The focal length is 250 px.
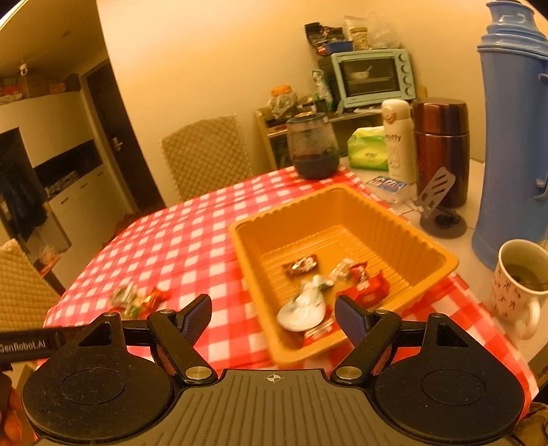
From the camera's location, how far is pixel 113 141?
8.797ft

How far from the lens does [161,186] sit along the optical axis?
4.992 feet

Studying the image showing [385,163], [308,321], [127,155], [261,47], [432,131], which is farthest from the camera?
[127,155]

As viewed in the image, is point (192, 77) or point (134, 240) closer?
point (134, 240)

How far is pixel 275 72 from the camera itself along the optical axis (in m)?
1.257

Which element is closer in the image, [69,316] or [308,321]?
[308,321]

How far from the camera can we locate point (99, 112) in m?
2.444

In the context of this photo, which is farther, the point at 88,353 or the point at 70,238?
the point at 70,238

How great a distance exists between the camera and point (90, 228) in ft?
7.271

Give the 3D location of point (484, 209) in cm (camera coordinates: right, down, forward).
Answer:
(29.4, -3.9, 26.5)

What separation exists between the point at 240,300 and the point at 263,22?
1521 millimetres

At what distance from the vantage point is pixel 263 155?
149.0 centimetres

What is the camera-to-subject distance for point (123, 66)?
1.103m

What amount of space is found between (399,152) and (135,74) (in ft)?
4.958

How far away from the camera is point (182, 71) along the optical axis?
3.903 feet

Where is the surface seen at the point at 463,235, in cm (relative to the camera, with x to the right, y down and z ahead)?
(31.0, -0.2, 33.4)

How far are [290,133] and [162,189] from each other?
1199 mm

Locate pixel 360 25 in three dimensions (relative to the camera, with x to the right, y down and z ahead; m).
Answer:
(0.498, -1.204, 1.020)

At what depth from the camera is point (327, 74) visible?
113.5 cm

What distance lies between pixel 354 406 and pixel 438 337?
51 millimetres

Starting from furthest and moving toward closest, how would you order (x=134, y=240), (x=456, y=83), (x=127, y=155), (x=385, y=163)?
(x=127, y=155)
(x=456, y=83)
(x=134, y=240)
(x=385, y=163)

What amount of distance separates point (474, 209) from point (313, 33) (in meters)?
1.372

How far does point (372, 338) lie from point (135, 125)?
65.96 inches
